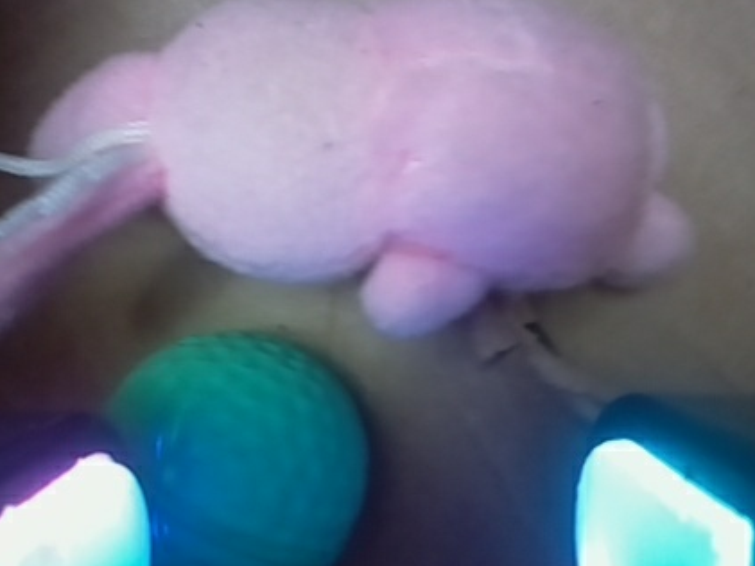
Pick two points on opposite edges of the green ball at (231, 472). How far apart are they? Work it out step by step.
True span ~ 3.1 cm
Edge pixels: (146, 495), (365, 438)
Span in the image = sqrt((365 - 146)**2 + (495 - 438)**2) = 226 px
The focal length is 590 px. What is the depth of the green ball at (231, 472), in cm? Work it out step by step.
Distance from the camera = focal length * true span / span in the image = 590 * 3.1 / 226 = 8.1 cm
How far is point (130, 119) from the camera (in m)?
0.069
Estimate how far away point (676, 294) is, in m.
0.102
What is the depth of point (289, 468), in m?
0.075
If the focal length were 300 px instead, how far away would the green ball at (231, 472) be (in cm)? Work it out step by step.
Distance from the camera = focal length * true span / span in the image = 300 * 3.1 / 226 = 4.1 cm
